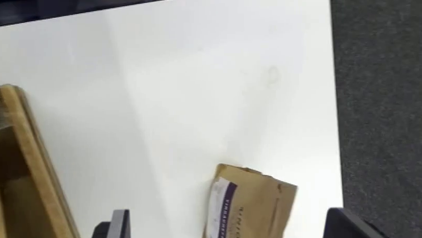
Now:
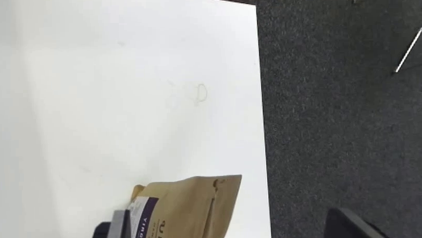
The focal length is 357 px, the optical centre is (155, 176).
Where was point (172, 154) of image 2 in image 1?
[248, 134]
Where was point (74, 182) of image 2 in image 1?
[170, 169]
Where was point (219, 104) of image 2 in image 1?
[290, 82]
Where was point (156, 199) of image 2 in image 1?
[235, 186]
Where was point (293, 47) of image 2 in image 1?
out of view
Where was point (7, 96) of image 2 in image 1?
[116, 111]
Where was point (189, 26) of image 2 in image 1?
[260, 15]
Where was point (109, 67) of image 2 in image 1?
[190, 70]
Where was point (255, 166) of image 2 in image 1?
[327, 132]
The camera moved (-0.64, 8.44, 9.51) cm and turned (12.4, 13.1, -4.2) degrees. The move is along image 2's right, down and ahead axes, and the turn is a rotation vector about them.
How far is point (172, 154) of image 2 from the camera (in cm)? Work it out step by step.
In image 1: (248, 134)
Lens distortion: small
Corrected for the turn = (248, 134) rotated by (-12.4, -13.1, 4.2) degrees = (164, 216)
Disparity in y = 216 - 154 = 62 px
Pixels from centre = 216 - 176 = 40 px
Depth = (focal length · move down - pixels from centre · move ahead) / disparity = (357 · 8.44 - 40 · 9.51) / 62 = (3013.08 - 380.4) / 62 = 2632.68 / 62 = 42.5 cm
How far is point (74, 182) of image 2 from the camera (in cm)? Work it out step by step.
In image 1: (170, 169)
Lens distortion: small
Corrected for the turn = (170, 169) rotated by (-12.4, -13.1, 4.2) degrees = (84, 246)
Disparity in y = 246 - 182 = 64 px
Pixels from centre = 246 - 176 = 70 px
Depth = (focal length · move down - pixels from centre · move ahead) / disparity = (357 · 8.44 - 70 · 9.51) / 64 = (3013.08 - 665.7) / 64 = 2347.38 / 64 = 36.7 cm
